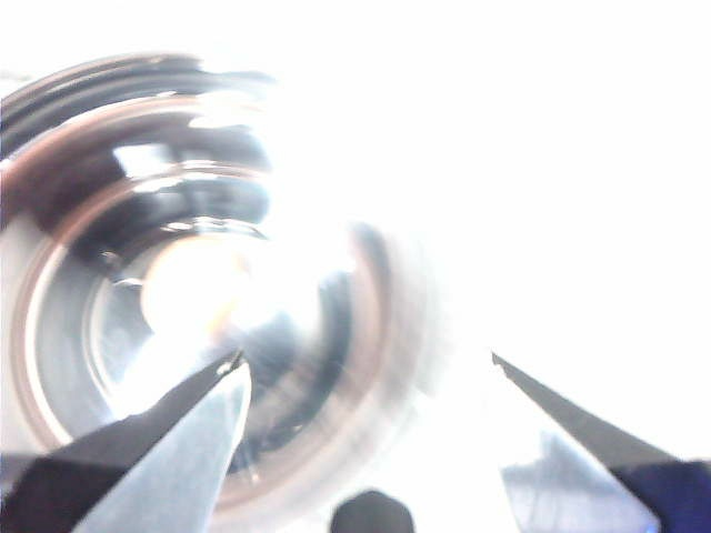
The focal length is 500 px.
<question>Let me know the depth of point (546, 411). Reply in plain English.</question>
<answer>The estimated depth of point (546, 411) from the camera is 9.8 cm.</answer>
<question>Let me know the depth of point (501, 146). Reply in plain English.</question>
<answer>The estimated depth of point (501, 146) from the camera is 42.1 cm.</answer>
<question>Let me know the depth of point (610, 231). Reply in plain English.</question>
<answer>The estimated depth of point (610, 231) from the camera is 41.4 cm.</answer>
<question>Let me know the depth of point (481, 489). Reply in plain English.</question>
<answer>The estimated depth of point (481, 489) from the camera is 34.5 cm.</answer>
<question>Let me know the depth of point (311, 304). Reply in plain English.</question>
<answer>The estimated depth of point (311, 304) from the camera is 31.7 cm.</answer>
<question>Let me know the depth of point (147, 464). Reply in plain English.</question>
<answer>The estimated depth of point (147, 464) from the camera is 7.9 cm.</answer>
